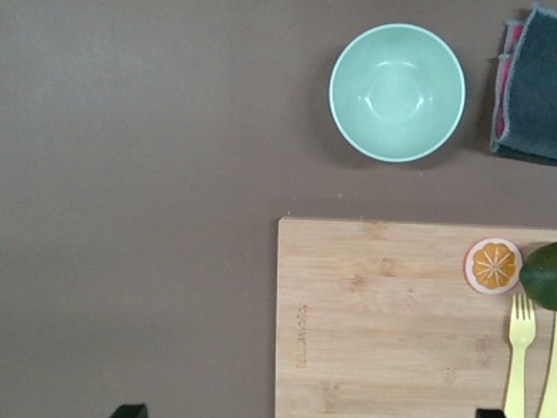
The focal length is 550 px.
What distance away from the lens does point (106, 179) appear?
1.942 feet

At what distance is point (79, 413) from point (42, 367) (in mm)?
64

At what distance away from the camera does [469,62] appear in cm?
52.2

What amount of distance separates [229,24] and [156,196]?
0.186m

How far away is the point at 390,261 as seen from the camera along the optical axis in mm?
543

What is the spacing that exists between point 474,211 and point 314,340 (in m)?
0.209

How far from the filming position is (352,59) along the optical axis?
0.504 m

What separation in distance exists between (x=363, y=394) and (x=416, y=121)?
0.285 m

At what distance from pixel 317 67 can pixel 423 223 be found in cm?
18.6

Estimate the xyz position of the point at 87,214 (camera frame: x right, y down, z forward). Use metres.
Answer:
(-0.194, 0.006, 0.599)

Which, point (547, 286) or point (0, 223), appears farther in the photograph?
point (0, 223)

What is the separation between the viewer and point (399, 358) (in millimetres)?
555

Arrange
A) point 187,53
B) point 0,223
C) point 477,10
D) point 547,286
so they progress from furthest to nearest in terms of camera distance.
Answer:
point 0,223
point 187,53
point 477,10
point 547,286

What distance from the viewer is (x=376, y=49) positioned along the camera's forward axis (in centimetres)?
50.5

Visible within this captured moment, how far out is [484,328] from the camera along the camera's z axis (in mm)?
537

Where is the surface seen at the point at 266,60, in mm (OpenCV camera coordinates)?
(-10, -146, 553)

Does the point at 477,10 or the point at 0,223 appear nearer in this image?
the point at 477,10

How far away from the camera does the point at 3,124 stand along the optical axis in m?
0.602

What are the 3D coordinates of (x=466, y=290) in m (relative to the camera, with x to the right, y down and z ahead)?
(0.188, 0.082, 0.535)

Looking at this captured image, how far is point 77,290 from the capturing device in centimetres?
61.1

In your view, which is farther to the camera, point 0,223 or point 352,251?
point 0,223

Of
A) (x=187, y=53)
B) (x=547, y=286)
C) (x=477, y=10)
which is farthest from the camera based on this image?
(x=187, y=53)

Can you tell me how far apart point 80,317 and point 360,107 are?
0.367 metres
